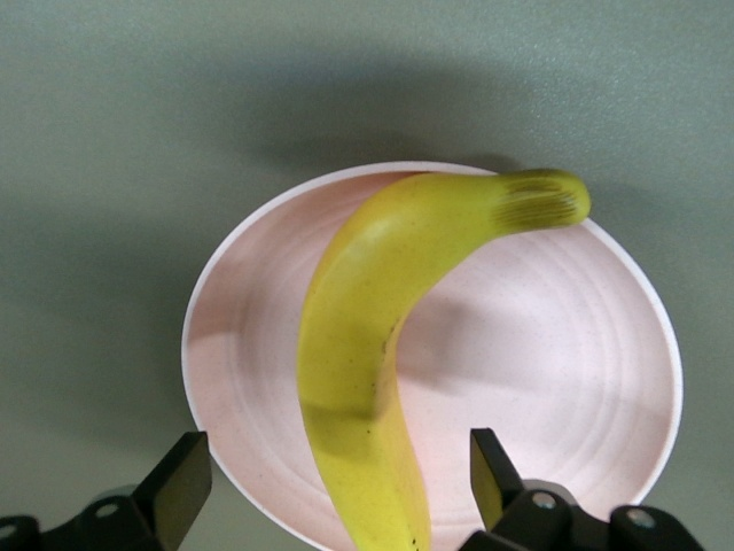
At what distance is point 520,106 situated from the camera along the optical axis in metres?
0.153

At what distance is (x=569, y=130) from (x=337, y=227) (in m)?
0.089

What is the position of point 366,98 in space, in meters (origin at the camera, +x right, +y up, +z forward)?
(-0.001, 0.065, 0.162)

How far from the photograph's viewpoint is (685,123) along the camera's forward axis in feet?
0.480

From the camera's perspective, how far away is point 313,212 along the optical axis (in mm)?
167

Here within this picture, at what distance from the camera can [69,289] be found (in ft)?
0.723

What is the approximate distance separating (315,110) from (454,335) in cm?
10.4

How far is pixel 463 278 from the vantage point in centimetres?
17.3

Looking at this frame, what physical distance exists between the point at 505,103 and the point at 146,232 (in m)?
0.160

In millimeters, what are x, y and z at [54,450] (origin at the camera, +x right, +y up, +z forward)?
(-193, -106, 268)

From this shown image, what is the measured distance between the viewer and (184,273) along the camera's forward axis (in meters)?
0.204

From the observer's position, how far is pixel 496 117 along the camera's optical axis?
0.156 meters

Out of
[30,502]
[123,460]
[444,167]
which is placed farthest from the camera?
[30,502]

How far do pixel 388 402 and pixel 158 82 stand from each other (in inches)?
6.06

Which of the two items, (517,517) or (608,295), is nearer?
(517,517)

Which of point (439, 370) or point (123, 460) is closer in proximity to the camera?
point (439, 370)

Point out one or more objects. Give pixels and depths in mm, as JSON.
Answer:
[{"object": "pink plate", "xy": [574, 356], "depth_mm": 176}, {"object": "banana", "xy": [379, 379], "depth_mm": 160}]

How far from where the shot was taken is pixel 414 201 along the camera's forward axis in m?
0.130
